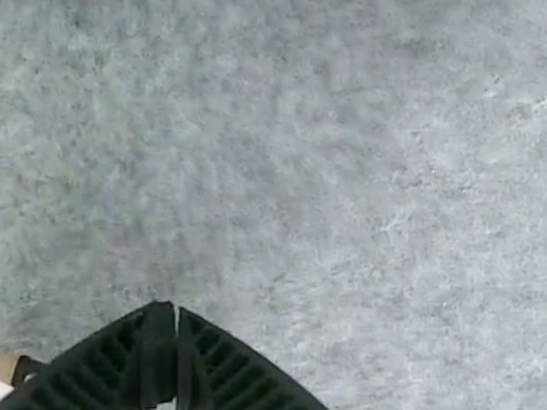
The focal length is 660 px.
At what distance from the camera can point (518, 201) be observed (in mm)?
233

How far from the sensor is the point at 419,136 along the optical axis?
0.726 ft

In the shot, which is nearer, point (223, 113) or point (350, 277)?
point (223, 113)

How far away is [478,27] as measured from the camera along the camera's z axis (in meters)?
0.214

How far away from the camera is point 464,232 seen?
23.4cm

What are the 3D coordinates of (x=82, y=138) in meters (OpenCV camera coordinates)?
(-0.060, -0.021, 0.205)

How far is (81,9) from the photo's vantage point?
0.194m

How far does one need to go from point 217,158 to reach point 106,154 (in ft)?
0.117

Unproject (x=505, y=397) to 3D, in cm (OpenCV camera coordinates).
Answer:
(8.6, 7.2, 25.5)

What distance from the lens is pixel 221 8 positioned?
20.0 centimetres

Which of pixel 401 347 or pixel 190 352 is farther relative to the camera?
pixel 401 347

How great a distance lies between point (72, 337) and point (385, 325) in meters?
0.110

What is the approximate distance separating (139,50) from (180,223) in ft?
0.187

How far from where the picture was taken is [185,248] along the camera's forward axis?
0.220 meters

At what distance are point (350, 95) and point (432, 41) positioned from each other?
0.030 m

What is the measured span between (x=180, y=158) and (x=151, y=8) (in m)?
0.047

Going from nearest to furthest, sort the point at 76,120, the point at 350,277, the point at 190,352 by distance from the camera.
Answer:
the point at 190,352, the point at 76,120, the point at 350,277

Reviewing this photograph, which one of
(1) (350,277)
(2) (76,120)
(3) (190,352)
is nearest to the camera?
(3) (190,352)

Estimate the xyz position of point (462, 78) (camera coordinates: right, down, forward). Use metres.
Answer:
(0.060, -0.040, 0.218)

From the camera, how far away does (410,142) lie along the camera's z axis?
22.1 centimetres

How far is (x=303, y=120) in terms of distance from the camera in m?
0.214

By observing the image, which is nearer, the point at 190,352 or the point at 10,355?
the point at 190,352

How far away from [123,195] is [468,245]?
0.120 m
